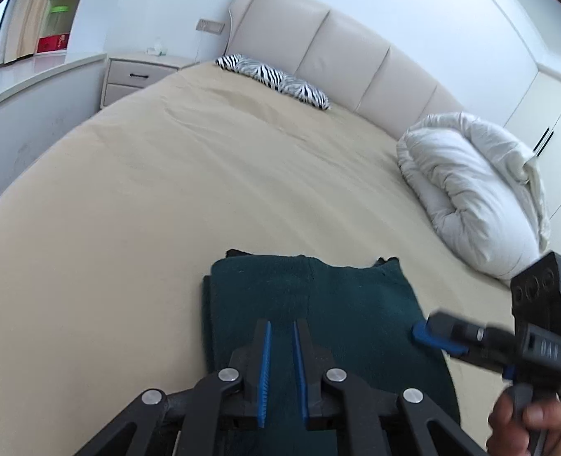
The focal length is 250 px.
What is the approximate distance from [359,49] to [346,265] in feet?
5.26

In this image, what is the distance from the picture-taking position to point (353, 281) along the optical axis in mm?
247

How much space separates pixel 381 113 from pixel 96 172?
1700mm

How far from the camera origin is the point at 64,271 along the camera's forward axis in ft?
0.47

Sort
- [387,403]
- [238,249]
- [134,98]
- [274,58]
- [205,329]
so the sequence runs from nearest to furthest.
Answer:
[387,403], [205,329], [238,249], [134,98], [274,58]

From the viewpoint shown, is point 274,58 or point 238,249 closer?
point 238,249

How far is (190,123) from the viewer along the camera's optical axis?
1.359 feet

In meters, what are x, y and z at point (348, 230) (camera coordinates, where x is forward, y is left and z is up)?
(0.368, -0.102, -0.002)

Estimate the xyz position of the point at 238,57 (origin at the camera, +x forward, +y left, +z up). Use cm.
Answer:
(109.8, 21.6, 90.6)

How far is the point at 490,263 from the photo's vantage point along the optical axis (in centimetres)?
49.2

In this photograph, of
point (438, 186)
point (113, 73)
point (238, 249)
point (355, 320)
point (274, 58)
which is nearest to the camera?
point (355, 320)

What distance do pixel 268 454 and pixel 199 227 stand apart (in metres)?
0.21

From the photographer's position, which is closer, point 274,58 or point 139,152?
point 139,152

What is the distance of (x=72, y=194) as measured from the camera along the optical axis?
0.20m

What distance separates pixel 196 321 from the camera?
6.79 inches

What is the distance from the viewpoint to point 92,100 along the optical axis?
1.06 metres

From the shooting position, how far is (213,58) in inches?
56.89

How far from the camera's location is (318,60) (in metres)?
1.35

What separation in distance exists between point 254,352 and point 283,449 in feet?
0.33

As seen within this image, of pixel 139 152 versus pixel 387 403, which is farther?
pixel 139 152

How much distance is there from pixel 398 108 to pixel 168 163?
5.481 feet

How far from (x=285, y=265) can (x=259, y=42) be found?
1662 millimetres

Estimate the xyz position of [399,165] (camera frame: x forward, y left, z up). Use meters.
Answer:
(0.964, -0.498, 0.276)
